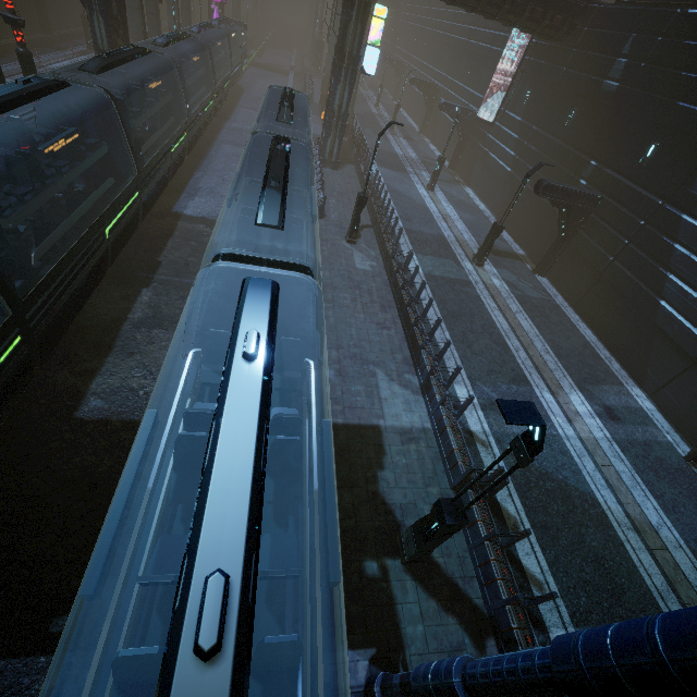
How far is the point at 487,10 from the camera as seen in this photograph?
20.2 metres

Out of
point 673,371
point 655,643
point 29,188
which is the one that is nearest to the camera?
point 655,643

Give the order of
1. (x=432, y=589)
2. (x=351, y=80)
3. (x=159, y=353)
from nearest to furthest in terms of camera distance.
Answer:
(x=432, y=589), (x=159, y=353), (x=351, y=80)

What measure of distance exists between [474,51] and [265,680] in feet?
144

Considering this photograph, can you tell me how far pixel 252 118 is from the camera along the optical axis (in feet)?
110

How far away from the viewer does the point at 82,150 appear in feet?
34.9

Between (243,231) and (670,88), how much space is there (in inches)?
777

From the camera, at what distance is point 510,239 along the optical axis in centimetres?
2430

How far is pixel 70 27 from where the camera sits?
37031 mm

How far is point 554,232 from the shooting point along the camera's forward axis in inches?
826

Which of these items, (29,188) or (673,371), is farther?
(673,371)

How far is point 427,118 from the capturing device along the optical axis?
40.8 meters

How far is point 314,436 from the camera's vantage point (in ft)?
18.5

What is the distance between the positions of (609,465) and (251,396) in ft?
42.3

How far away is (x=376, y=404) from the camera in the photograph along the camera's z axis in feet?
36.4

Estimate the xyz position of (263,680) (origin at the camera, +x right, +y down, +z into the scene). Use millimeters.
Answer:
(-863, 3347, 3518)

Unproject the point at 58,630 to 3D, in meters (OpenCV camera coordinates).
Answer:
(-5.60, 5.43, 6.72)

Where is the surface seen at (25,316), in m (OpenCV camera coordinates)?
(-7.64, -0.76, 8.24)

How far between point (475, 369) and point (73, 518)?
12853mm

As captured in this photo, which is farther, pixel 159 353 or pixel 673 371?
pixel 673 371

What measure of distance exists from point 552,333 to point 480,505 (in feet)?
36.7

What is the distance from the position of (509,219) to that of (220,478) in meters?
27.6

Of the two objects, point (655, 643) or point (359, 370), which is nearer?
point (655, 643)
